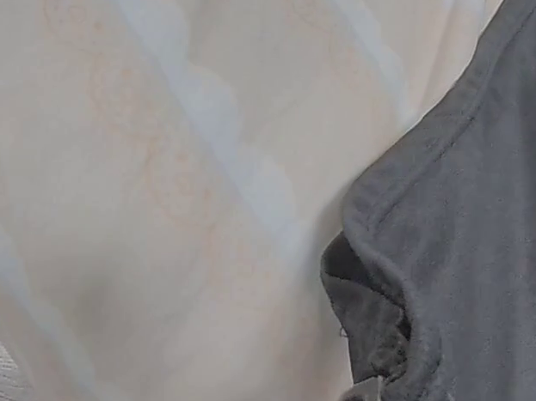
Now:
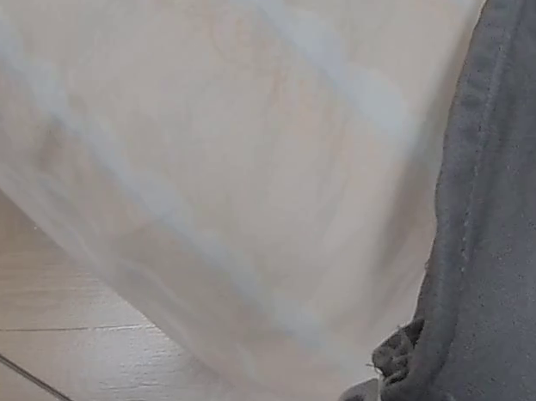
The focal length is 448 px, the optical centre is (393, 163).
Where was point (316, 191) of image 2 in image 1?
[170, 288]
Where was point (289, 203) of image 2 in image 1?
[136, 297]
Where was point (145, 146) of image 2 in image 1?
out of view
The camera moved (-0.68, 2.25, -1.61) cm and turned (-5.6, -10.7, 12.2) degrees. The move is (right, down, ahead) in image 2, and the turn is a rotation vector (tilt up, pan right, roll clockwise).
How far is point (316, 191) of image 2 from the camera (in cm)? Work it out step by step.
Same point in image 1: (170, 288)
Lens distortion: too large to triangulate
Estimated depth: about 13.5 cm
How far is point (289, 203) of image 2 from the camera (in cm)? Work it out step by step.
Same point in image 1: (136, 297)
Lens distortion: too large to triangulate
Estimated depth: about 13.1 cm
